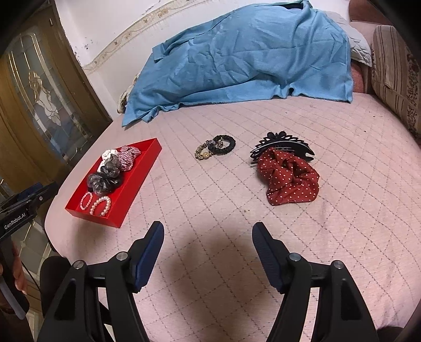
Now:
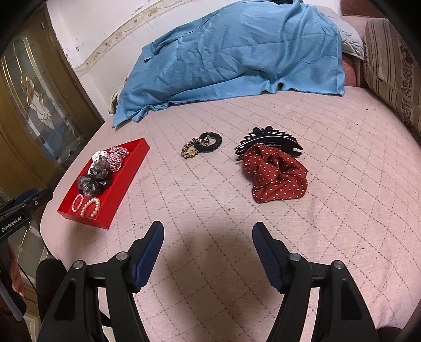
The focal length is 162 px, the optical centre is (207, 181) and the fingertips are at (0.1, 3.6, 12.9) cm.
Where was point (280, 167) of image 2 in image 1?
[294, 171]
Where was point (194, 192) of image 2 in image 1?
[209, 193]
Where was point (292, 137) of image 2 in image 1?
[305, 143]
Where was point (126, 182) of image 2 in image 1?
[138, 181]
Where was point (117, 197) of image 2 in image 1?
[129, 196]
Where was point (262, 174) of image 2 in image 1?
[277, 177]
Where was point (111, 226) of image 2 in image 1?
[122, 225]
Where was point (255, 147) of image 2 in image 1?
[270, 151]
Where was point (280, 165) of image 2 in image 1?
[294, 169]
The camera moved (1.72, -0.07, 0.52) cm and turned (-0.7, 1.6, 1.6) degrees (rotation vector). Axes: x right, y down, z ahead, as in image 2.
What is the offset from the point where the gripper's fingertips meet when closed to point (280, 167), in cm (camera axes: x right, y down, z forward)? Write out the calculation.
In image 1: (294, 171)
Lens distortion: too large to triangulate
Depth ≈ 19.4 cm
Right of the camera ≈ 9.5 cm
Down from the camera ≈ -1.9 cm
From the fingertips = (right, down, depth) − fingertips = (9.5, -1.9, 19.4) − (0.1, 3.6, 12.9) = (9.4, -5.5, 6.5) cm
Would closing now pinch that exact spot? no
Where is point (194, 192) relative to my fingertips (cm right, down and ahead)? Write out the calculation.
In image 1: (209, 193)
Lens distortion: small
Without the rotation = (209, 193) rotated by (0.7, -1.6, -1.6) degrees = (205, 191)
Shift in x = 205 − 194 = 11 px
Pixels from centre = 205 − 207 = -2 px
Depth = (focal length × move right − pixels from centre × move ahead) / shift = (162 × 1.72 − (-2) × 0.52) / 11 = (278.64 − (-1.04)) / 11 = 279.68 / 11 = 25.4 cm
Right of the camera = (x − centre x) × depth / focal length = (194 − 207) × 25.4 / 162 = -2.0 cm
Down from the camera = (y − centre y) × depth / focal length = (192 − 181) × 25.4 / 162 = 1.7 cm
From the fingertips = (right, down, depth) − fingertips = (-2.0, 1.7, 25.4) − (0.1, 3.6, 12.9) = (-2.1, -1.9, 12.5) cm
Would closing now pinch that exact spot? no
